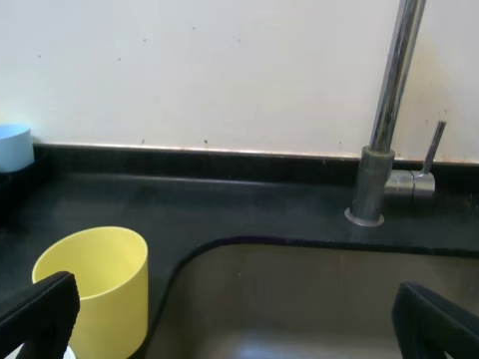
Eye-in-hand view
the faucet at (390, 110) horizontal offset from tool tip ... 16 cm right
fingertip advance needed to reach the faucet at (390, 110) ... 28 cm
